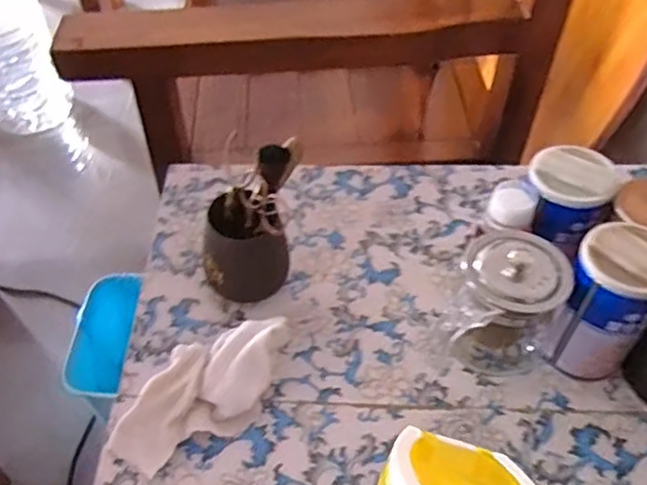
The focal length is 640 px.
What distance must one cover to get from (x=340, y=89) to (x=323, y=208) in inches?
17.54

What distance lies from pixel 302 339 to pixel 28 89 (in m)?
1.343

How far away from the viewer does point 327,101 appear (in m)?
1.035

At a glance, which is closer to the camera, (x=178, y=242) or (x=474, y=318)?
(x=474, y=318)

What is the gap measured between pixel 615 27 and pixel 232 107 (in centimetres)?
53.8

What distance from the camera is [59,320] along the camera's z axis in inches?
49.70

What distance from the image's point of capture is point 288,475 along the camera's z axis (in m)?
0.479

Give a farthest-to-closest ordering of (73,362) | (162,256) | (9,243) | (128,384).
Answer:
1. (9,243)
2. (73,362)
3. (162,256)
4. (128,384)

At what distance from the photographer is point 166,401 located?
1.587 feet

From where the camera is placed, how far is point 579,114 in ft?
3.185

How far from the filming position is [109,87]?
5.496 feet

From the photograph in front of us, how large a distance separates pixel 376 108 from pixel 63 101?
3.248ft

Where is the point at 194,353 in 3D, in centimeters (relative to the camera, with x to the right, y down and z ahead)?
(-10.6, 9.1, 50.5)

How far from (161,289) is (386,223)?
236 millimetres

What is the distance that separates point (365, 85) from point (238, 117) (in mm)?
229

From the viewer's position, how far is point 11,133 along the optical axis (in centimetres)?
162.8

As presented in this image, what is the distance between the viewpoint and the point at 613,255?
1.552 ft

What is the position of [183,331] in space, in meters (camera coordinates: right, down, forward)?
(-0.127, 0.081, 0.560)

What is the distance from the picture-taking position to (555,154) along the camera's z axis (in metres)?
0.542

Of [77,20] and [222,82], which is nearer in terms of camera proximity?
[77,20]

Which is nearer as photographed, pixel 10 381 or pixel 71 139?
pixel 10 381

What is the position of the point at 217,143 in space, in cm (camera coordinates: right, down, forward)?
(-16.0, -14.7, 93.8)

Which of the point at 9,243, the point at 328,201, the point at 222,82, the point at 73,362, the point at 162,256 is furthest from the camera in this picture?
the point at 9,243
